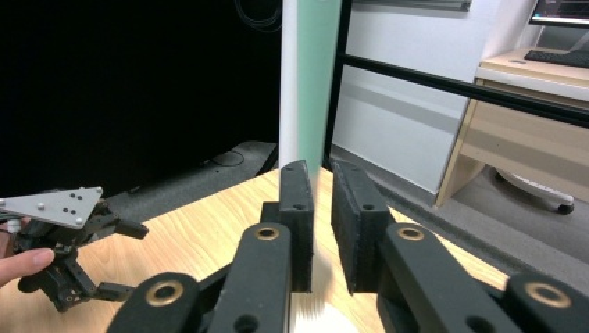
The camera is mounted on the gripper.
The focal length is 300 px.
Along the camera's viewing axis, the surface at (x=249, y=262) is 5.9 cm out.
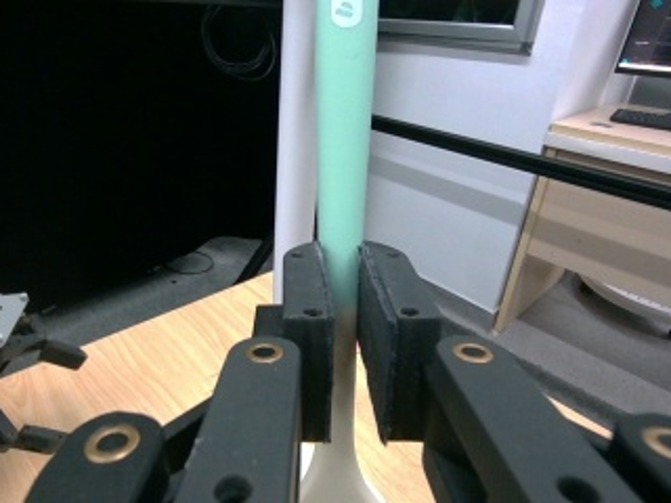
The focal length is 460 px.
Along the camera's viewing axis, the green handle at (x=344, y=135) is 8.9 cm out.
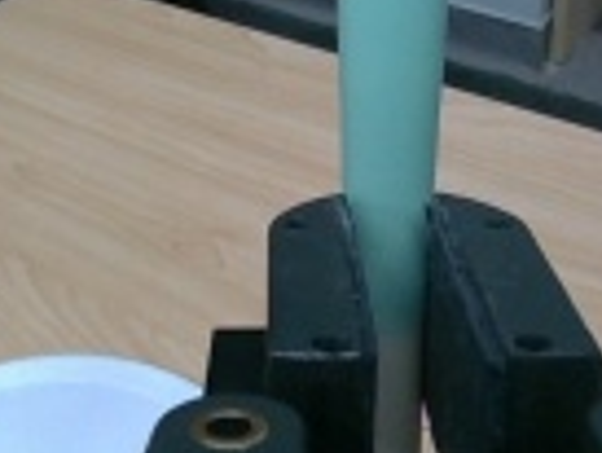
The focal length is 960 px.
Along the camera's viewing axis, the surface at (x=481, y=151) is 51.5 cm out.
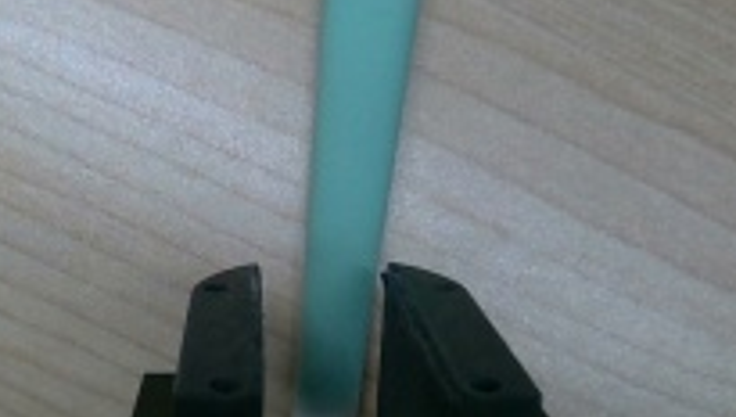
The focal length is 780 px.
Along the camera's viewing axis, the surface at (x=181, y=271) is 11.6 cm out.
